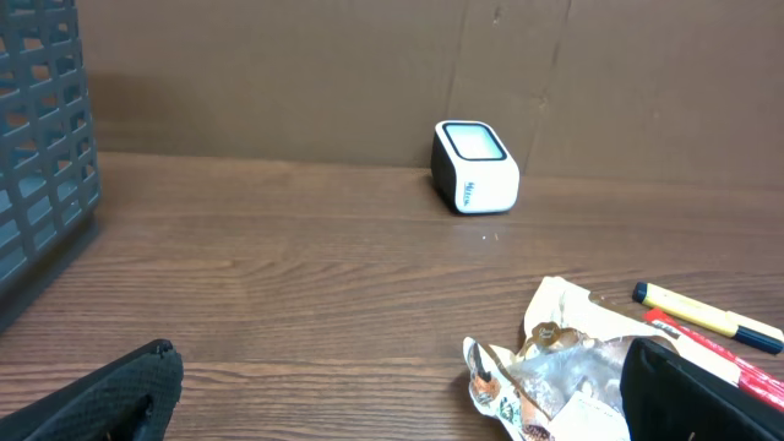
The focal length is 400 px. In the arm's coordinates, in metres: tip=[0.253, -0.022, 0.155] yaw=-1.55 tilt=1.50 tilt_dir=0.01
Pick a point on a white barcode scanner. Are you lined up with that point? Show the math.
White barcode scanner: at (474, 169)
Spot straight below the gripper: below the image
Error right in the image ≈ 0.108 m
Error up in the image ≈ 0.388 m
Image right, in the arm's axes = (cos(yaw), sin(yaw)) = (cos(-1.55), sin(-1.55)) = (0.021, -1.000)
Image up, in the arm's axes = (-sin(yaw), cos(yaw)) = (1.000, 0.021)
Move = error right × image right + error up × image up = 0.108 × (0.021, -1.000) + 0.388 × (1.000, 0.021) = (0.390, -0.100) m
New position = tip + move = (0.253, -0.022) + (0.390, -0.100) = (0.643, -0.122) m
Distance to move = √(0.390² + (-0.100)²) = 0.403 m
Lined up (within 0.02 m)? 0.403 ≥ 0.02, so no
